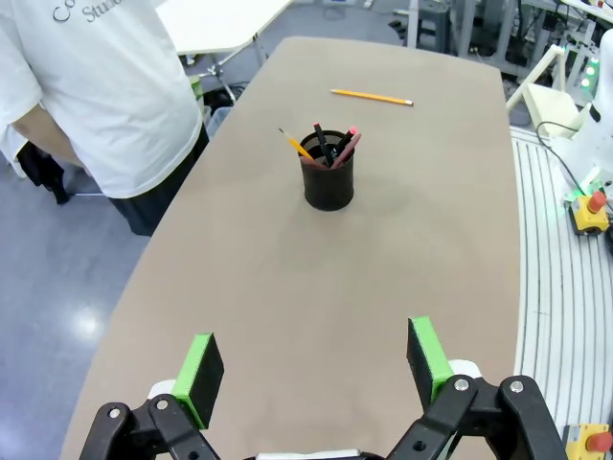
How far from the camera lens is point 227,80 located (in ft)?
7.916

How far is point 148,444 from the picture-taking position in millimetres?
90

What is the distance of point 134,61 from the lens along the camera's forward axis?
54.1 centimetres

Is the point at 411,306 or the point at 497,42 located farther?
the point at 497,42

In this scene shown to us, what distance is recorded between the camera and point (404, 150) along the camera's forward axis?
2.021 feet

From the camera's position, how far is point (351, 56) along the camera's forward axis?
2.626ft

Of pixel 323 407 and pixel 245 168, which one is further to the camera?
pixel 245 168

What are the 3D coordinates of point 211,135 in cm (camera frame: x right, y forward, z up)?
(-55.9, 189.4, 58.1)

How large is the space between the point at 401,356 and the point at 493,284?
0.181m

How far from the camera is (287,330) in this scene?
465 mm

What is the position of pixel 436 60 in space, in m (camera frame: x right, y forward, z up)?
(0.327, 0.771, 0.449)

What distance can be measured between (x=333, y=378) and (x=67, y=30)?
67.5 cm

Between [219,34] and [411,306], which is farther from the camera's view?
[219,34]

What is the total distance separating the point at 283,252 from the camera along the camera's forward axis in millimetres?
529

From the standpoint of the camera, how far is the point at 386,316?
462mm

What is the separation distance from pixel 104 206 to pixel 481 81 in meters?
2.038

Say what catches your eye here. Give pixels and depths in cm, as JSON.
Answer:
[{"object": "holder", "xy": [327, 177], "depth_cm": 49.3}]

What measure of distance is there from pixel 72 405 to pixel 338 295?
1.592 m
